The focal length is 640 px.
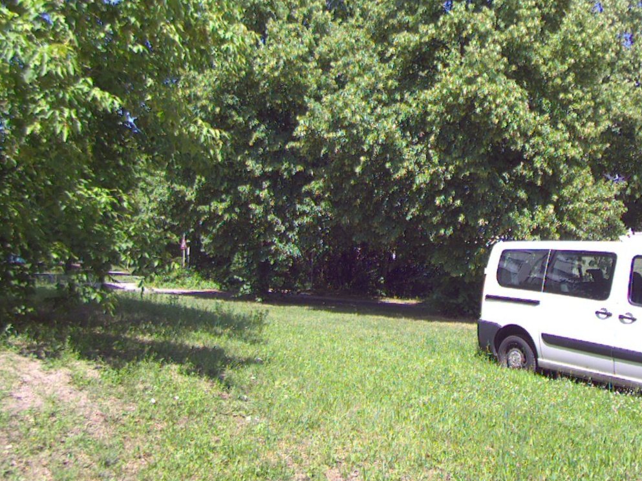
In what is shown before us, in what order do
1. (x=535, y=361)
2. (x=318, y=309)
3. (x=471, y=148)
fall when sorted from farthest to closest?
(x=318, y=309), (x=471, y=148), (x=535, y=361)

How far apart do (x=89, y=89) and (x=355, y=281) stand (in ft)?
105

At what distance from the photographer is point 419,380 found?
21.6ft

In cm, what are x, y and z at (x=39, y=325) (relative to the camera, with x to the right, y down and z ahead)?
(-254, 74, 578)

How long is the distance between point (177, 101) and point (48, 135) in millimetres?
956

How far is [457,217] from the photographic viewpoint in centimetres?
1574

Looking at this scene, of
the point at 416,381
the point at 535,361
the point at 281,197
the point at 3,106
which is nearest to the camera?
the point at 3,106

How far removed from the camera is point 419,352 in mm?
8719

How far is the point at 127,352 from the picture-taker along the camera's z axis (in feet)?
18.0

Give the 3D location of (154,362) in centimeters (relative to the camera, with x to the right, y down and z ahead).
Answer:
(-143, 101, 544)

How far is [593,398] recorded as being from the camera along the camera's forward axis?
629 cm

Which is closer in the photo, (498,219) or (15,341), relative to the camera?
(15,341)

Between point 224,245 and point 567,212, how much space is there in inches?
461

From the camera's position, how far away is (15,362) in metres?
4.65

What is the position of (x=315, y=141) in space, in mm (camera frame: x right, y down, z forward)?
(-128, -2625, 17773)

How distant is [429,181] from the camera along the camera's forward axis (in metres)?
15.9

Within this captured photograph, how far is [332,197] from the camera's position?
68.6ft

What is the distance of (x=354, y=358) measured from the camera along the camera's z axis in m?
7.49

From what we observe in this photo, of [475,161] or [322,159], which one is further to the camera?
[322,159]

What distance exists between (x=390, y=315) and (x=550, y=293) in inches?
343

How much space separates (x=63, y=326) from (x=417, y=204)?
1153cm

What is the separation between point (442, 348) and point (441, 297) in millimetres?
7920

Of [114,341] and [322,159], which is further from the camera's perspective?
[322,159]
